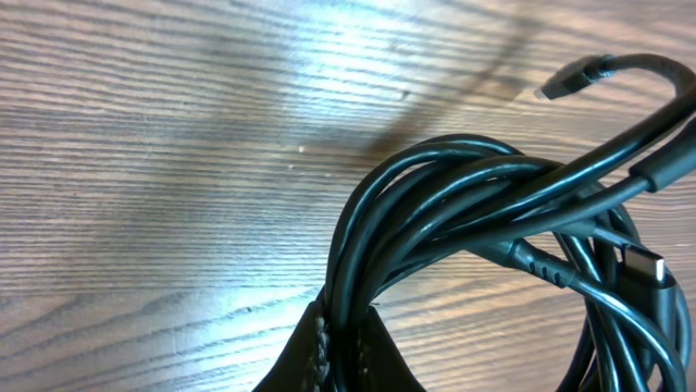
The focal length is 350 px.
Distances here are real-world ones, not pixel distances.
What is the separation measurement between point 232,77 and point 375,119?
7.3 cm

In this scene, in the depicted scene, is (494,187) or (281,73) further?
(281,73)

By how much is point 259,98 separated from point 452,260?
0.15 meters

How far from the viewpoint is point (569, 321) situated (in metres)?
0.26

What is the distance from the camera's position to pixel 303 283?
7.99 inches

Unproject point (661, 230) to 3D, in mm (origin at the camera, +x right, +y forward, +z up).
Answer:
(223, 250, -24)

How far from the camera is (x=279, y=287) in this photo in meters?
0.20

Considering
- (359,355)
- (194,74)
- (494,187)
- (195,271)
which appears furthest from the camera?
(195,271)

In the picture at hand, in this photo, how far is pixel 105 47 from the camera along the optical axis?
0.15 meters

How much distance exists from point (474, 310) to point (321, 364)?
7.32 inches

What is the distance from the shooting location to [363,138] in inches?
7.38

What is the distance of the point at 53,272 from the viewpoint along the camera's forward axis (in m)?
0.17

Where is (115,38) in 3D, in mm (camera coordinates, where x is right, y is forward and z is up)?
(-102, 153, 69)

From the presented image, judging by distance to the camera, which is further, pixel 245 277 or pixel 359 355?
pixel 245 277

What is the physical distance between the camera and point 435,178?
0.10 metres

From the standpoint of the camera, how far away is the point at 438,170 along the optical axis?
0.329ft

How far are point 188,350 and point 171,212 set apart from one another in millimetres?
83
